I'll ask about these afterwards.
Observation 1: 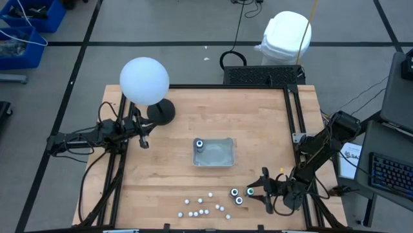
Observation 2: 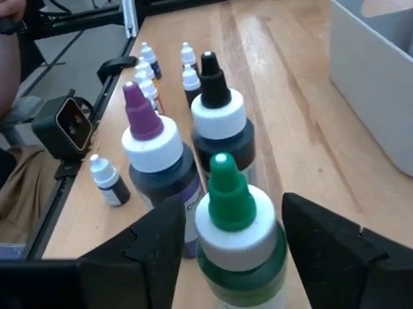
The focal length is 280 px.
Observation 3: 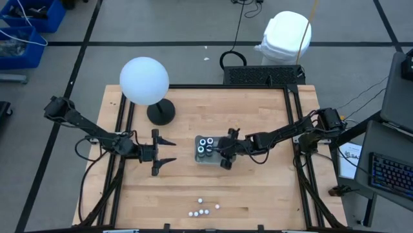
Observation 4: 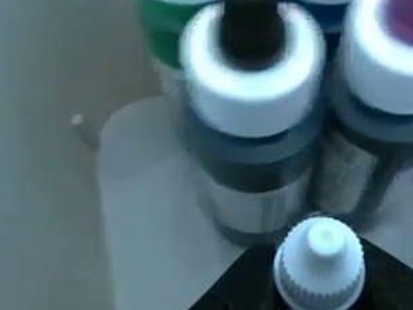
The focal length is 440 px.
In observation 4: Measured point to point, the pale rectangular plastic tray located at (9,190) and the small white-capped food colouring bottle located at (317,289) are 85 millimetres apart.
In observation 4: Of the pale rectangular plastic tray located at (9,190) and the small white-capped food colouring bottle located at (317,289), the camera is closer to the small white-capped food colouring bottle.
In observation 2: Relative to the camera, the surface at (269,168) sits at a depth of 232 millimetres.
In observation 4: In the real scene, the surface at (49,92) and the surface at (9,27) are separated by 27 millimetres, point to point.
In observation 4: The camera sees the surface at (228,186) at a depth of 116 millimetres.
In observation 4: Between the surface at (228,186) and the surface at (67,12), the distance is 83 millimetres.
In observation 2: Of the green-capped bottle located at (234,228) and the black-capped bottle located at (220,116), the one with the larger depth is the black-capped bottle.
